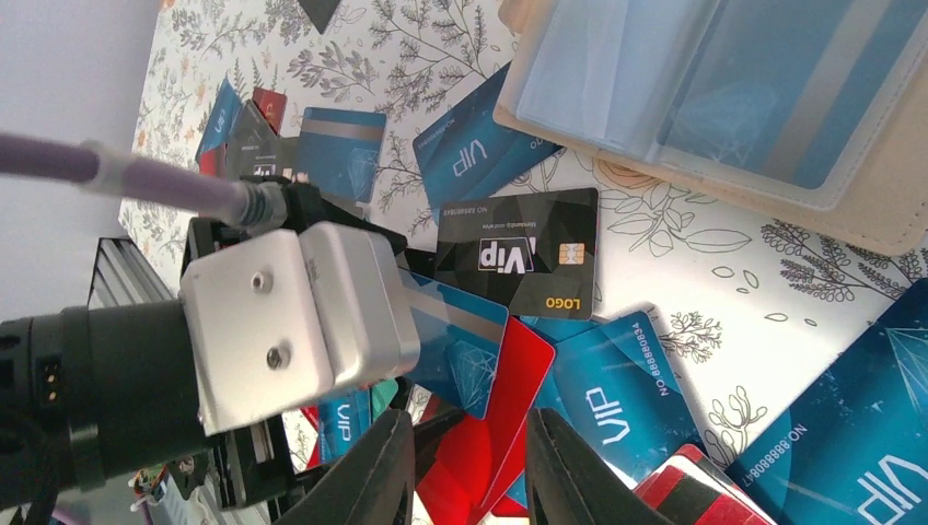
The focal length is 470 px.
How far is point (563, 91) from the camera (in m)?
0.190
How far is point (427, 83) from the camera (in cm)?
25.6
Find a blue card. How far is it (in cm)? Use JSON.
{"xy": [459, 319], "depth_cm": 22.6}
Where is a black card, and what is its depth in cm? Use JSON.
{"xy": [517, 241], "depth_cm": 21.1}
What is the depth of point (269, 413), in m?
0.119
